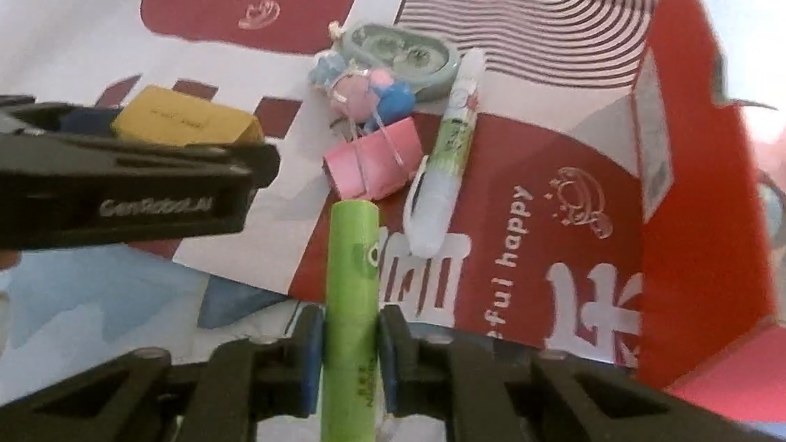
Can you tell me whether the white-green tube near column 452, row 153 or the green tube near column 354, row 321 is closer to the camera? The closer one is the green tube.
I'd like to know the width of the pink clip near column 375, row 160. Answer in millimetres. Roughly 33 mm.
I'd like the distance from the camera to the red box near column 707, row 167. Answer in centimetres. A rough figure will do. The depth is 17 cm.
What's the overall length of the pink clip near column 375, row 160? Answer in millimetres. 51 mm.
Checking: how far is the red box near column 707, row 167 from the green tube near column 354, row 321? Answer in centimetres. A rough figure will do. It's about 15 cm.
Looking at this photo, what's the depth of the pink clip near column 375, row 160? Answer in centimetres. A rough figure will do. Roughly 27 cm.
